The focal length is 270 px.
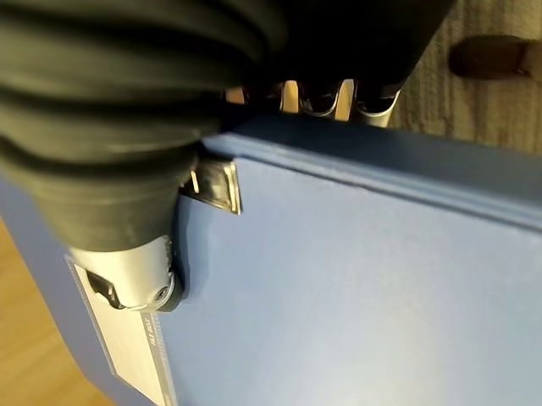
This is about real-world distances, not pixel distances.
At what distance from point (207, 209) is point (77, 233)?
0.111 feet

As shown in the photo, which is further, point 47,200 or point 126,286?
point 126,286

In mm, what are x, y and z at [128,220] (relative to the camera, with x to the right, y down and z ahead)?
(-29, 1, 60)

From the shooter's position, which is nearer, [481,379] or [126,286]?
[481,379]

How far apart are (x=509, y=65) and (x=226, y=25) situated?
64.8cm

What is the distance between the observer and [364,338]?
2.47 inches

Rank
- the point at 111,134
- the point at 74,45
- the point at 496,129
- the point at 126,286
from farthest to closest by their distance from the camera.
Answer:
the point at 496,129, the point at 126,286, the point at 111,134, the point at 74,45

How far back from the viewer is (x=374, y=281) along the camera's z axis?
0.187 feet

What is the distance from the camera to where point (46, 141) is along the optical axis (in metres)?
0.07

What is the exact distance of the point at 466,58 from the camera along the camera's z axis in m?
0.49

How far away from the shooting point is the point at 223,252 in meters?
0.08

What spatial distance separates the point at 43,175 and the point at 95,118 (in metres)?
0.03

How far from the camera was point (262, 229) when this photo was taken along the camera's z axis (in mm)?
66

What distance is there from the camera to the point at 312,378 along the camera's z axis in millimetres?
80

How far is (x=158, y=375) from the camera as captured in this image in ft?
0.39

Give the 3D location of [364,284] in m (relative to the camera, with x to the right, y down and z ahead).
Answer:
(0.023, 0.015, 0.059)

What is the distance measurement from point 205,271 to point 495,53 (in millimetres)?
652
